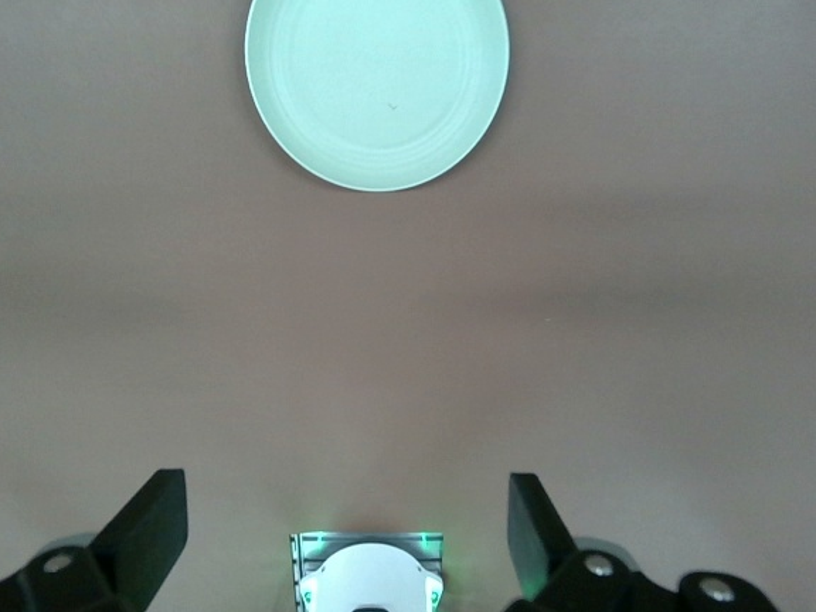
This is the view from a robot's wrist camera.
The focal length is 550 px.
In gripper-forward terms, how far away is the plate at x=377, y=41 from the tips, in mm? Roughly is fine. 348
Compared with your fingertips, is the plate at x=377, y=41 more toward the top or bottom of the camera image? top
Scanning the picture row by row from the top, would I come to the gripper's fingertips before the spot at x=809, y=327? no
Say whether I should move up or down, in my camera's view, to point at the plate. up
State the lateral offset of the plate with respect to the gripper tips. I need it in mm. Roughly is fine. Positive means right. 4
